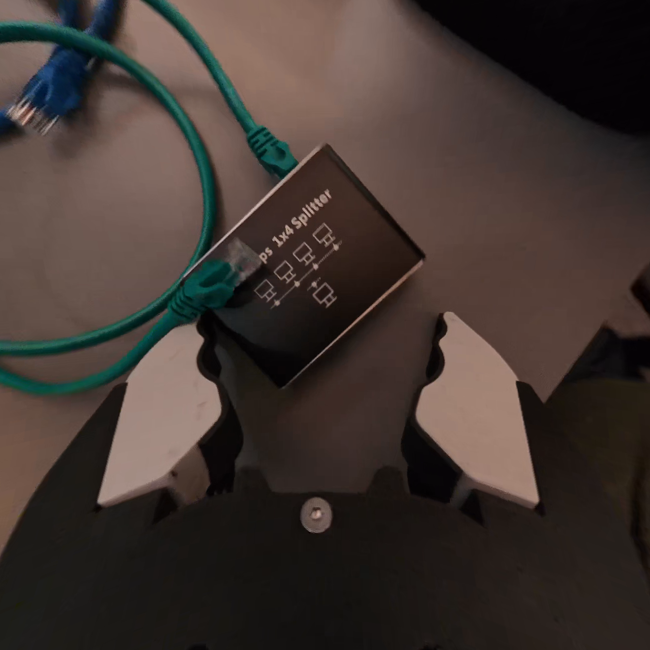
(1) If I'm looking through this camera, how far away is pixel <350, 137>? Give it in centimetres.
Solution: 13 cm.
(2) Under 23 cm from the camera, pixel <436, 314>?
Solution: Yes.
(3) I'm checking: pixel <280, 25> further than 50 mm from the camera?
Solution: Yes.
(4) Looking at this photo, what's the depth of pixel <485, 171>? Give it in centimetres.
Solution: 14 cm.
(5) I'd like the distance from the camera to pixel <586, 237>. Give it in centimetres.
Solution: 14 cm.
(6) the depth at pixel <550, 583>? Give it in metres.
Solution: 0.04 m.
